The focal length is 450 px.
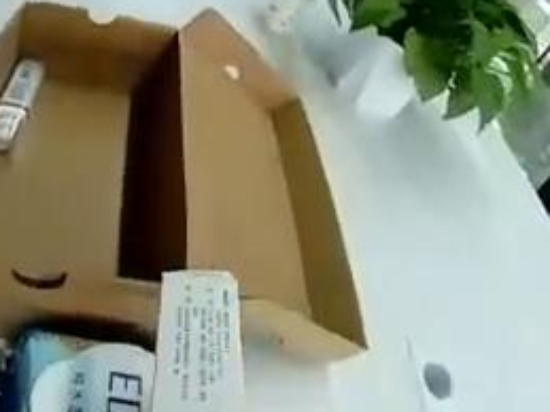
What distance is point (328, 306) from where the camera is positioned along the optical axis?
0.353m

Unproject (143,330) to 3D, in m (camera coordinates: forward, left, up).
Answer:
(0.242, 0.075, -0.071)

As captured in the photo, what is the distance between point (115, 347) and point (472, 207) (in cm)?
62.2

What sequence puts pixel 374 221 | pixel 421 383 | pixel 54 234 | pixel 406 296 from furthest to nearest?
pixel 374 221 > pixel 406 296 > pixel 421 383 > pixel 54 234

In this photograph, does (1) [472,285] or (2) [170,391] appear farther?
(1) [472,285]

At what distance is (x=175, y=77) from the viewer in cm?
36.5

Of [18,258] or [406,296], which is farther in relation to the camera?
[406,296]

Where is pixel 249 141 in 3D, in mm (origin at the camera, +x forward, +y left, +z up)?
(420, 23, 61)

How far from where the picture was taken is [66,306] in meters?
0.213

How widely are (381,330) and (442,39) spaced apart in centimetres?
39.1

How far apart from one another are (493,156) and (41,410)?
98.2 centimetres

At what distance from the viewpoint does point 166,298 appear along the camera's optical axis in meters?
0.146

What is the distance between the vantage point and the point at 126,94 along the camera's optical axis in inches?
17.46

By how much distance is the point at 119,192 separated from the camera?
35.7cm

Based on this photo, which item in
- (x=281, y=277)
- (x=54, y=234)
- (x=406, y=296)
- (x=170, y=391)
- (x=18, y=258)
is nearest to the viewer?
(x=170, y=391)

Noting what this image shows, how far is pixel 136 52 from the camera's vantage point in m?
0.410

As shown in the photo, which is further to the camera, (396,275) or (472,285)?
(472,285)

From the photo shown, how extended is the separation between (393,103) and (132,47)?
0.425 metres

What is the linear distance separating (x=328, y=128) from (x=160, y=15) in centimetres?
29.6

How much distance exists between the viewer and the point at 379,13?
1.658 feet

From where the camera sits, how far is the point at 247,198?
1.157 feet

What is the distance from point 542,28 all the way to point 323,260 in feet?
21.928

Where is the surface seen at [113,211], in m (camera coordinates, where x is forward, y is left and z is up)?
(0.341, 0.128, -0.003)
